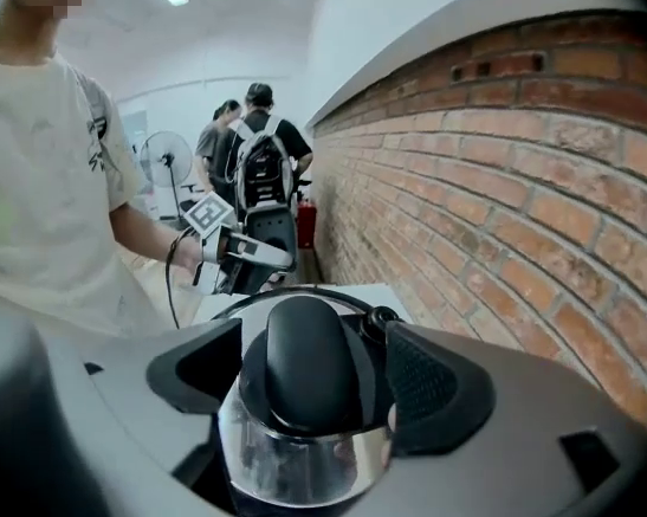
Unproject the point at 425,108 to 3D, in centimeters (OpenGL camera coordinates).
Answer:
(28.2, 39.3, -34.9)

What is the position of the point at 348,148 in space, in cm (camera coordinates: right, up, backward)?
(15.3, 64.3, -93.5)

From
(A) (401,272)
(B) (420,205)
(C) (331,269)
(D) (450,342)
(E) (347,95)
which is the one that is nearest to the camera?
(D) (450,342)

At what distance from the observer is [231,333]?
73mm

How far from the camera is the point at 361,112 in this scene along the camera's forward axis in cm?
72.0

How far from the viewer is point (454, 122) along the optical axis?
0.921ft

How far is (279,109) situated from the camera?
198.1cm

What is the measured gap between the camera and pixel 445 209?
0.359 metres

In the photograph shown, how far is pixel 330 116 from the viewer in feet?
4.102

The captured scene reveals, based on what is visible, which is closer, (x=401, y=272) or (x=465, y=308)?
(x=465, y=308)

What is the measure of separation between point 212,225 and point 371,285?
505mm

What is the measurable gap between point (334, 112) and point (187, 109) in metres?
2.338

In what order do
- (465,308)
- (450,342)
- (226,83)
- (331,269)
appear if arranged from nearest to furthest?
(450,342)
(465,308)
(331,269)
(226,83)

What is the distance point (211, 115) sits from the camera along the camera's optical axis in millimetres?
1795

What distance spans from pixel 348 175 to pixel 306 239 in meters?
1.212

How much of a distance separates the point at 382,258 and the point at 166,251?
2.058 ft

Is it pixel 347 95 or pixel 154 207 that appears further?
pixel 154 207

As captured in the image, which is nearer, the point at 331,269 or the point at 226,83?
the point at 331,269

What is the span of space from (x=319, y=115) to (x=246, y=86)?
1.623 metres

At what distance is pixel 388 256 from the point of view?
0.608 m

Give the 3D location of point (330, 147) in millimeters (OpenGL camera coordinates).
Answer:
(67, 916, -1316)

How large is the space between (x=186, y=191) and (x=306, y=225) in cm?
183.0

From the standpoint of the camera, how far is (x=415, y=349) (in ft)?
0.210
